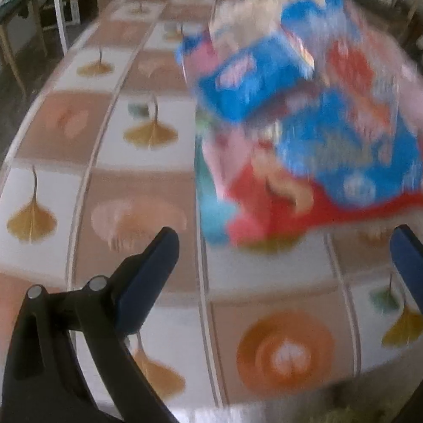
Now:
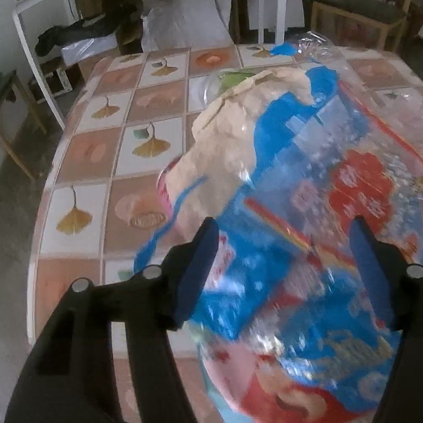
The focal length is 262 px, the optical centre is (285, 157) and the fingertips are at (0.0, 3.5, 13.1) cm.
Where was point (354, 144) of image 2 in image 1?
[350, 39]
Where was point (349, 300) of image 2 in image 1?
[339, 111]
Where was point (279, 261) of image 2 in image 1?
[289, 75]
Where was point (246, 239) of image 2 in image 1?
[266, 56]
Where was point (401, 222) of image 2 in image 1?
[379, 93]
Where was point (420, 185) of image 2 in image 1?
[395, 80]
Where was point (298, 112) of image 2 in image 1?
[314, 11]
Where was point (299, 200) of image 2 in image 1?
[307, 48]
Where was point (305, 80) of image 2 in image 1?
out of view
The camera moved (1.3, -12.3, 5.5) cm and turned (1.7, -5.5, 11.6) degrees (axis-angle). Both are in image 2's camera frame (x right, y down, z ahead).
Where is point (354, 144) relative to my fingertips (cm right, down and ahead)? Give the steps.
Match in image 1: (350, 39)
Lens distortion: too large to triangulate
Estimated depth ≈ 19.5 cm
Right of the camera ≈ 5.3 cm
Down from the camera ≈ -1.0 cm
From the fingertips = (right, down, depth) - fingertips = (5.3, -1.0, 19.5) - (0.0, 3.5, 13.1) = (5.3, -4.5, 6.4) cm
Would closing now pinch that exact spot? no
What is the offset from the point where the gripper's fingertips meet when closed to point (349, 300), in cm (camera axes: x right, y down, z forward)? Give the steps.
Match in image 1: (339, 111)
Lens distortion: too large to triangulate
Estimated depth ≈ 13.6 cm
Right of the camera ≈ 3.8 cm
Down from the camera ≈ 8.6 cm
From the fingertips = (right, down, depth) - fingertips = (3.8, 8.6, 13.6) - (0.0, 3.5, 13.1) = (3.8, 5.1, 0.5) cm
Would closing now pinch that exact spot? no
